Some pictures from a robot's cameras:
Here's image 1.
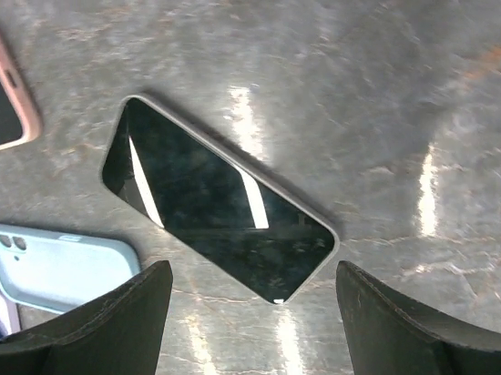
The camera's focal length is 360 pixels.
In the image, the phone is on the left.
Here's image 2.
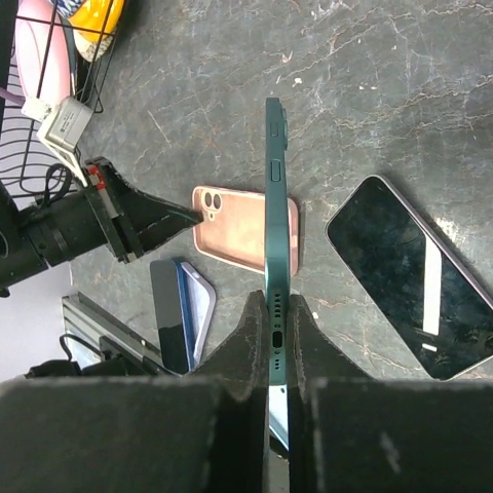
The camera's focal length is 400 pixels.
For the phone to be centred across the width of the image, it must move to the left.
